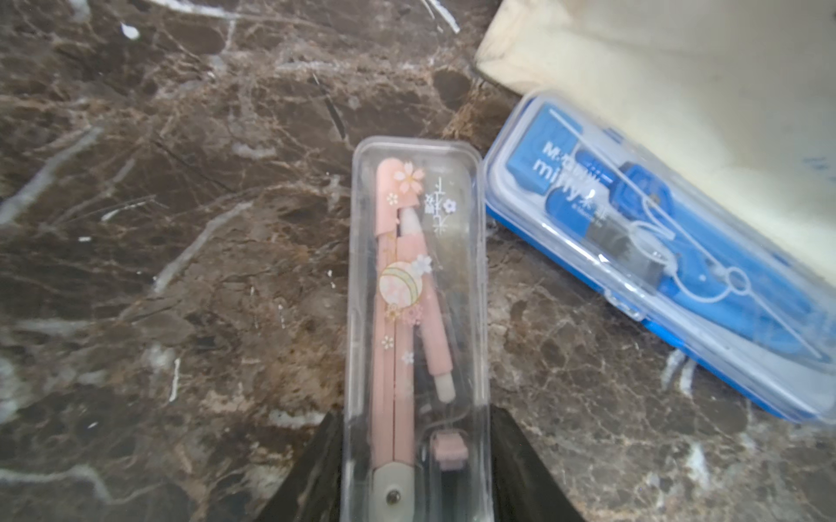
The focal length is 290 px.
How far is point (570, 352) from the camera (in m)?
0.11
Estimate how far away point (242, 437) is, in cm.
9.5
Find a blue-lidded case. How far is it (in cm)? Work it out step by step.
Position in the image: (680, 265)
Opposite edges: (636, 320), (719, 206)
Span in pixels = √((719 − 636)² + (320 − 206)²) = 141 px
Actual span ≈ 5.4 cm
Distance from the camera = focal length × actual span ÷ span in pixels = 290 × 5.4 ÷ 141 = 11.1 cm
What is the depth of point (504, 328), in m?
0.11
